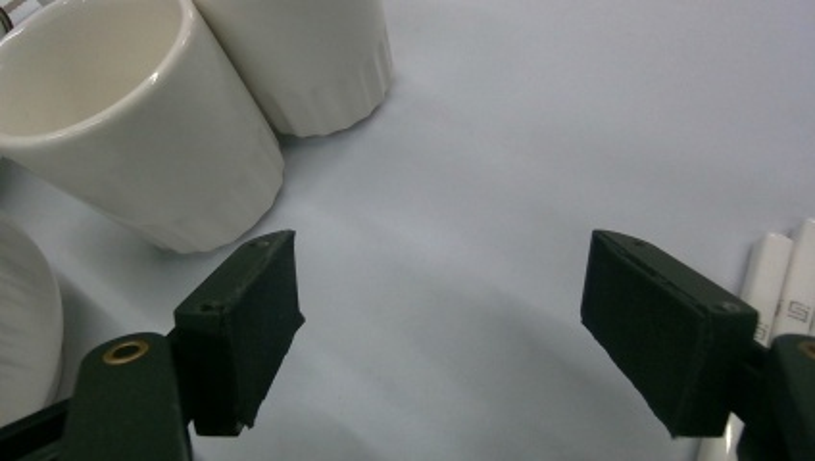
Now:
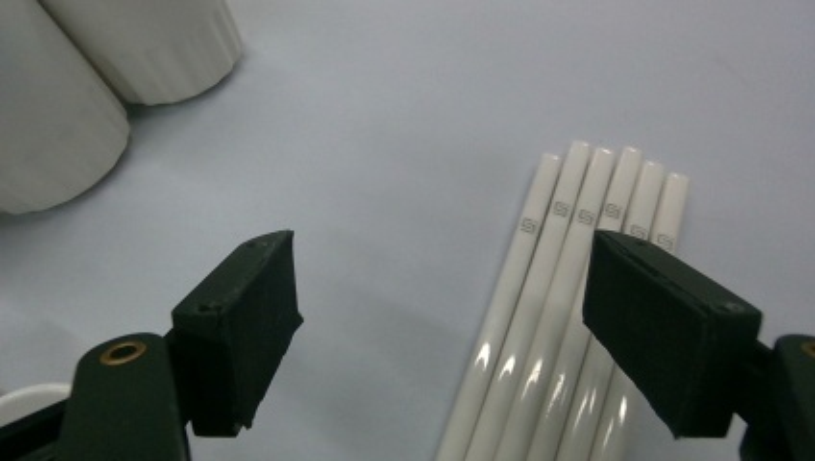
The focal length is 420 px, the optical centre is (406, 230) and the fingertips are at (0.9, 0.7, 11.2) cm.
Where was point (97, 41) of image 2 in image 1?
[267, 80]
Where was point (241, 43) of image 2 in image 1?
[392, 68]
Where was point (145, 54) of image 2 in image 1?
[310, 92]
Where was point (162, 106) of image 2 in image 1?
[313, 137]
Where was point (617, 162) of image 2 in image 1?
out of view
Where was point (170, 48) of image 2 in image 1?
[334, 85]
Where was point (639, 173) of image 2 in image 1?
out of view
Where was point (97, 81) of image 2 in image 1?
[262, 121]
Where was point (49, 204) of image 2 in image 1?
[213, 246]
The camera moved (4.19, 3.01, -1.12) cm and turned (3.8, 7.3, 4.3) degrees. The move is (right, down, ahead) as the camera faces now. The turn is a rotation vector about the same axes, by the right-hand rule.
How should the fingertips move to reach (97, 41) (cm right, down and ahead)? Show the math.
Same point in image 1: (267, 80)
Lens distortion: small
Corrected for the turn = (267, 80) rotated by (-3.8, -7.3, -4.3) degrees = (198, 117)
Parallax in x = 198 - 97 = 101 px
Pixels from centre = 198 - 406 = -208 px
Depth = (focal length · move right - pixels from centre · move ahead) / parallax = (420 · 4.19 - (-208) · (-1.12)) / 101 = (1759.8 - 232.96) / 101 = 1526.84 / 101 = 15.1 cm
Right of the camera ≈ -11.3 cm
Down from the camera ≈ -6.9 cm
From the fingertips = (right, down, depth) - fingertips = (-11.3, -6.9, 15.1) - (0.9, 0.7, 11.2) = (-12.2, -7.6, 3.9) cm
Would the fingertips close on that exact spot? no
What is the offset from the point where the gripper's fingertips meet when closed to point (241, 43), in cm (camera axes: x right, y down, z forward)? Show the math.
Same point in image 1: (392, 68)
Lens distortion: small
Corrected for the turn = (392, 68) rotated by (-3.8, -7.3, -4.3) degrees = (328, 101)
Parallax in x = 328 - 241 = 87 px
Pixels from centre = 328 - 406 = -78 px
Depth = (focal length · move right - pixels from centre · move ahead) / parallax = (420 · 4.19 - (-78) · (-1.12)) / 87 = (1759.8 - 87.36) / 87 = 1672.44 / 87 = 19.2 cm
Right of the camera = (x - centre x) · depth / focal length = (241 - 406) · 19.2 / 420 = -7.5 cm
Down from the camera = (y - centre y) · depth / focal length = (43 - 230) · 19.2 / 420 = -8.5 cm
From the fingertips = (right, down, depth) - fingertips = (-7.5, -8.5, 19.2) - (0.9, 0.7, 11.2) = (-8.4, -9.2, 8.0) cm
Would the fingertips close on that exact spot? no
